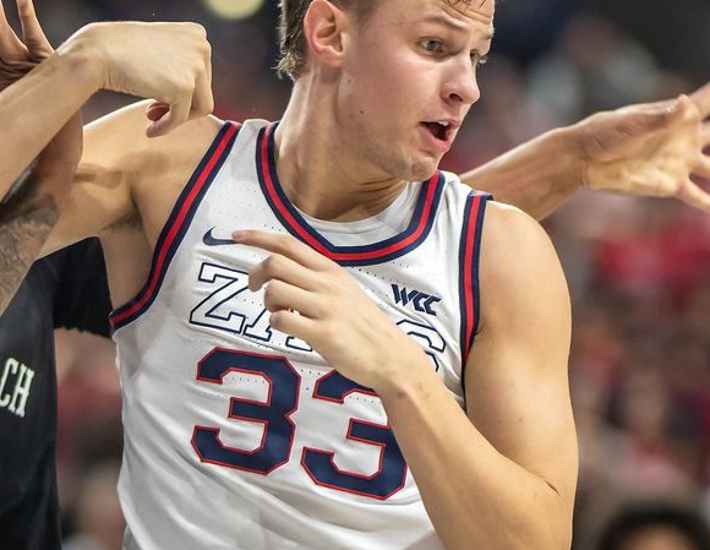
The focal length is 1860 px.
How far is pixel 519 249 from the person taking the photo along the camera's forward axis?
127 inches

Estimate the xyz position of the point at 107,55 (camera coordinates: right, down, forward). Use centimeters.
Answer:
(-41, -36, 302)

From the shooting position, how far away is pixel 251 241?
2.85 m

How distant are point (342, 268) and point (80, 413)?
524cm

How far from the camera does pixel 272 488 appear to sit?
3.09 m

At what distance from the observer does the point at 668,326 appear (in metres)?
9.49

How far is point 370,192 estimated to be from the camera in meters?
3.30

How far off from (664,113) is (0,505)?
62.5 inches

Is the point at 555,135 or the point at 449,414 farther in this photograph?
the point at 555,135

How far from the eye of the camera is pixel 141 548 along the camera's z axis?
3158mm

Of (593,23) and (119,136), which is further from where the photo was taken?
(593,23)

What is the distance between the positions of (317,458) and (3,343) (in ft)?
2.82

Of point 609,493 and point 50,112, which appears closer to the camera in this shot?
point 50,112

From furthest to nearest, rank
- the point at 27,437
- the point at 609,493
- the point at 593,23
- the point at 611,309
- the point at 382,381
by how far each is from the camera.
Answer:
the point at 593,23 > the point at 611,309 > the point at 609,493 > the point at 27,437 > the point at 382,381

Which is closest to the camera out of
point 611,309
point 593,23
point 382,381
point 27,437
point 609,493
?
point 382,381

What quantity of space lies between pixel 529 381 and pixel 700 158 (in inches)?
44.9

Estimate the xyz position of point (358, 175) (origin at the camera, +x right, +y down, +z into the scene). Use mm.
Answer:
(5, -174, 3255)

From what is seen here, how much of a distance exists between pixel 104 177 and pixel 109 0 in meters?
9.80

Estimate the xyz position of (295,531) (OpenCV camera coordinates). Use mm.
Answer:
(-98, 420, 3077)

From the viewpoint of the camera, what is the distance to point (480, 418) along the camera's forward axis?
3102 millimetres

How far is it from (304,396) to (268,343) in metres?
0.11

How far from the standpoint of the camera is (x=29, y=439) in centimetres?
365

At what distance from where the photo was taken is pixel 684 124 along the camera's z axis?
3982 mm
